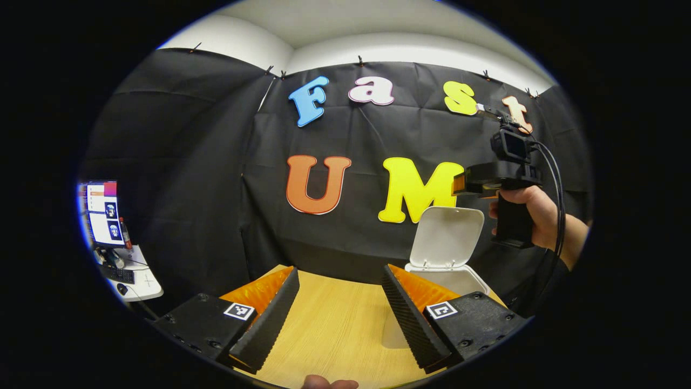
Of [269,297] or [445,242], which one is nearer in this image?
[269,297]

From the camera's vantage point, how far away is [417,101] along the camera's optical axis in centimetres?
62.8

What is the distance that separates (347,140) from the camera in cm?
72.0

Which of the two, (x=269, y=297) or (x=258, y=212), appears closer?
(x=269, y=297)

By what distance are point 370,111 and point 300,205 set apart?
1.910 feet

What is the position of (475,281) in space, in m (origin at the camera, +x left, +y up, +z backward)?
(-0.332, -0.236, -0.291)

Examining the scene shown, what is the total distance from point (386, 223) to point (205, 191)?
31.94 inches

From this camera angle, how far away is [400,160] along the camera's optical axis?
2.160 feet

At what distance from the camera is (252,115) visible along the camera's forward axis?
2.492 feet

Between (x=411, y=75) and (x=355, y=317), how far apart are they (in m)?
1.247

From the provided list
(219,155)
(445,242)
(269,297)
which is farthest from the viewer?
(219,155)

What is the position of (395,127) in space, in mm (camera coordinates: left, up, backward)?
(-225, 352, -667)

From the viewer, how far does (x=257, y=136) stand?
0.763 meters

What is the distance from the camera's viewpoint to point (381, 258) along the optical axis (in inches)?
27.27

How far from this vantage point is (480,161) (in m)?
0.556

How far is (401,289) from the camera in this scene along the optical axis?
0.094 m

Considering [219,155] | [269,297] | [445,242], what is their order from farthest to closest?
[219,155]
[445,242]
[269,297]

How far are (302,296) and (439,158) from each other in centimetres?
84.8

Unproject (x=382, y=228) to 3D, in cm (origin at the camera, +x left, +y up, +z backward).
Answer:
(-16.2, -13.9, -69.4)

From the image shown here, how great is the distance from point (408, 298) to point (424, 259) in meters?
0.372

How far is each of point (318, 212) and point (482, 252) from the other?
793 mm

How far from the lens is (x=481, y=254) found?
1.836ft
